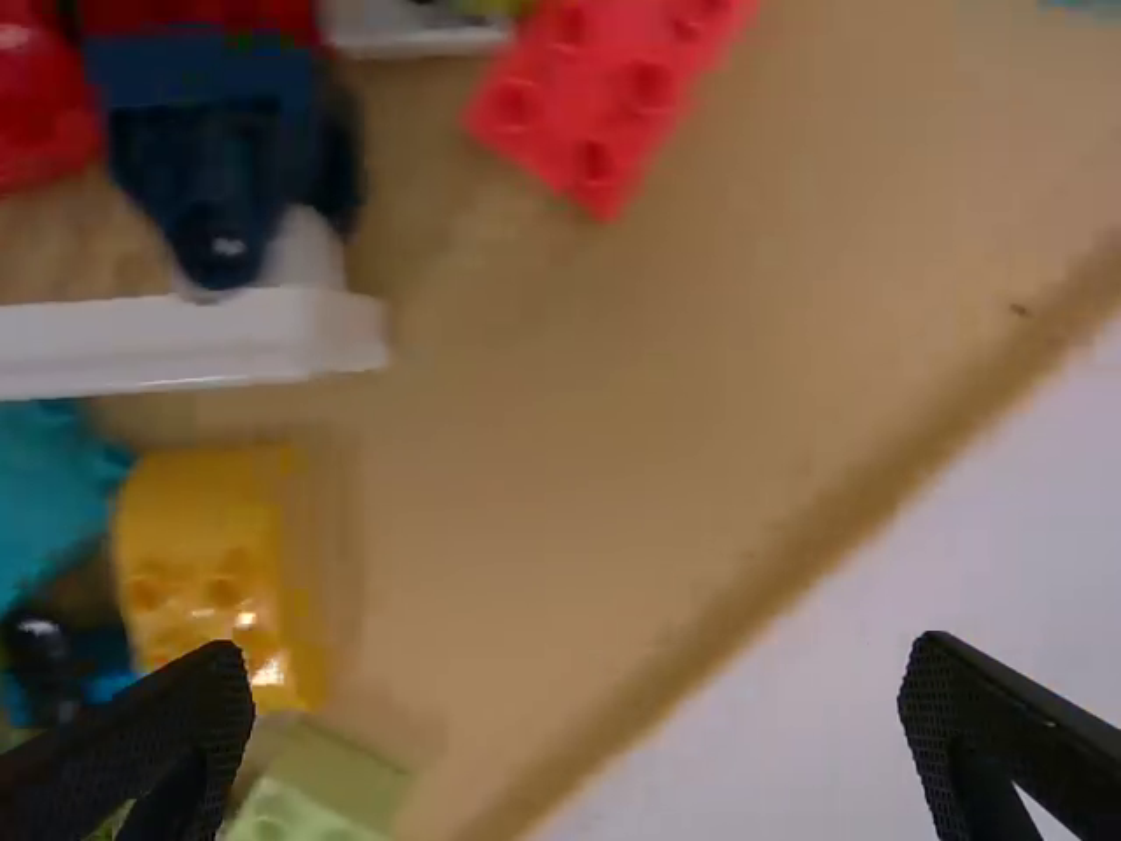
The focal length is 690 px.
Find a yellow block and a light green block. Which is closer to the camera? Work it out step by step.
Yellow block: at (200, 554), depth: about 13.7 cm
Light green block: at (323, 789), depth: about 15.8 cm
Comparison: 13.7 < 15.8
Closer to the camera: yellow block
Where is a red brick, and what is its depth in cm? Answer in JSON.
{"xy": [598, 88], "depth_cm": 12.1}
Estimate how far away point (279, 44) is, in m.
0.106
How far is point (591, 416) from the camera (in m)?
0.148
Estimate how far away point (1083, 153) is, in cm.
13.1
